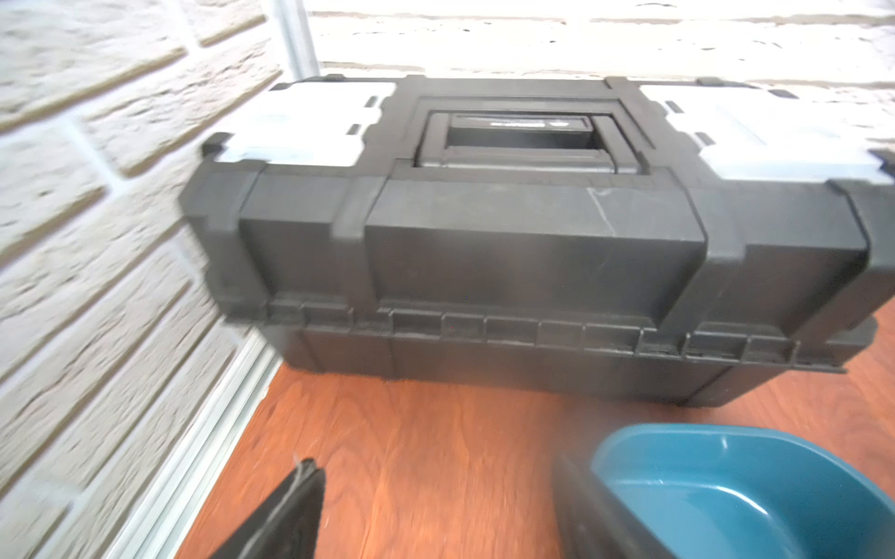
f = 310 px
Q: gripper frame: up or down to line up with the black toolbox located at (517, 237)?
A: It's up.
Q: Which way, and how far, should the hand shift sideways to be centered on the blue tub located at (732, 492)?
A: For the blue tub: 0.204 metres to the right.
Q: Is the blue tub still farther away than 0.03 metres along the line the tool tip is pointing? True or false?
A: True.
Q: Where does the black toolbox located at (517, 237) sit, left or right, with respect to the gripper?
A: Easy: right.
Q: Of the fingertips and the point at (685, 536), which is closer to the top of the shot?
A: The fingertips are closer to the top edge than the point at (685, 536).
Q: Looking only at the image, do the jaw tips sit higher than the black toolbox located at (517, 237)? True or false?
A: False.
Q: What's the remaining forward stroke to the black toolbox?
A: Around 0.082 metres to go.
